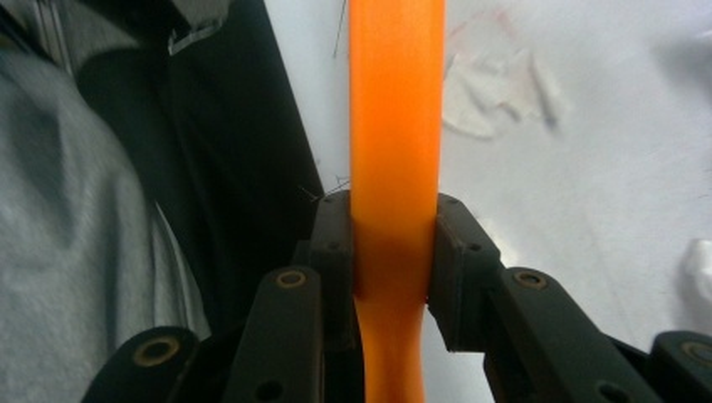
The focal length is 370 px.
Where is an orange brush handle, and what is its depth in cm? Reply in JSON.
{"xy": [397, 26], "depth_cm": 7.8}
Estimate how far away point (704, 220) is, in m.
0.15
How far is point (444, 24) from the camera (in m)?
0.08
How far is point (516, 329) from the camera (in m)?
0.06
